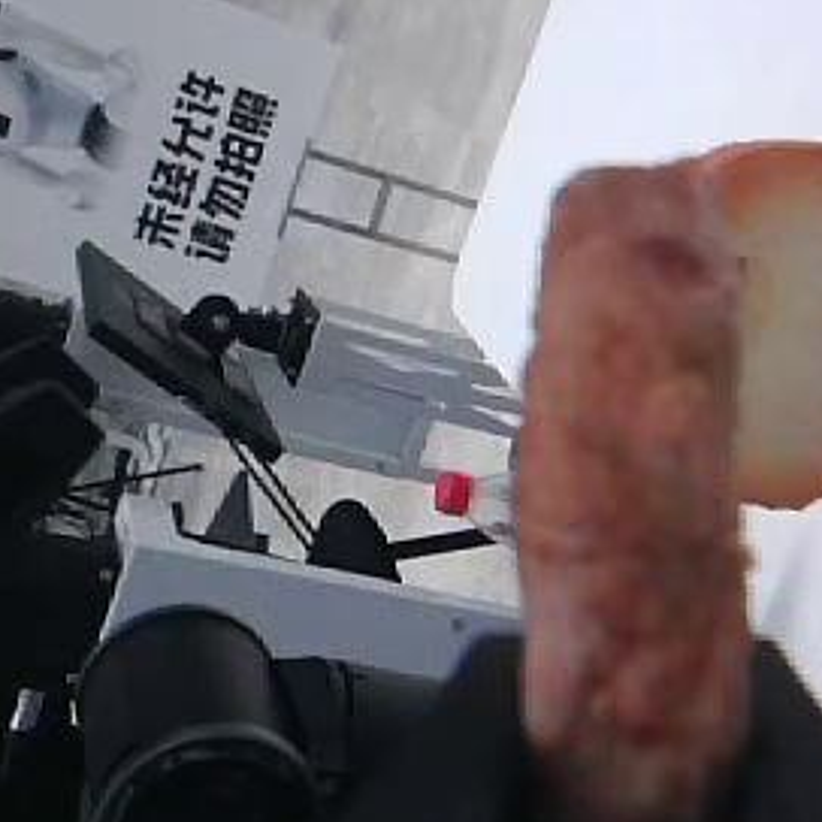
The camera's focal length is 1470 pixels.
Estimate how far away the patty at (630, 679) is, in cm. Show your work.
Real size ≈ 1.5 cm
Edge pixels: (520, 679), (750, 680)
Apparent size = √((750 - 520)² + (680 - 679)²) = 230 px
Depth = focal length × real size / apparent size = 1470 × 1.5 / 230 = 9.6 cm
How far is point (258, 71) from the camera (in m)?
2.870
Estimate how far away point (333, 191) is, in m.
3.563
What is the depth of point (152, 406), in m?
1.224
